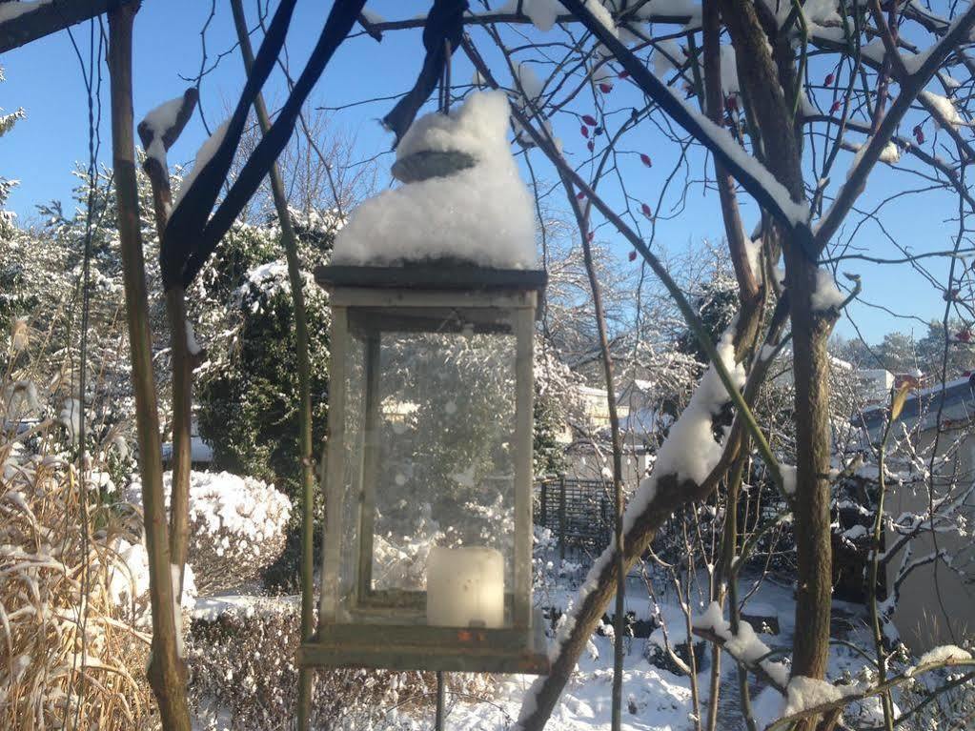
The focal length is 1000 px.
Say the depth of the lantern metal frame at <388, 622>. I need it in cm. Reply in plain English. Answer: Relative to the camera, the lantern metal frame at <388, 622> sits at a depth of 91.3 cm.
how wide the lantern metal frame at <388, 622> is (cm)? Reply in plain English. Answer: The estimated width of the lantern metal frame at <388, 622> is 18.5 cm.
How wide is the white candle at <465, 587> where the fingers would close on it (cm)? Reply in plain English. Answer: Width-wise, the white candle at <465, 587> comes in at 7.2 cm.
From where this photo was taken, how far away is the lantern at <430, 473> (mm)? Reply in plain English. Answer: The distance between the lens and the lantern at <430, 473> is 952 mm.
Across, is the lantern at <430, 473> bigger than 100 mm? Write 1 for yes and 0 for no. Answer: 1
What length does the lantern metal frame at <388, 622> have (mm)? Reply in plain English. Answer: From one end to the other, the lantern metal frame at <388, 622> is roughly 359 mm.
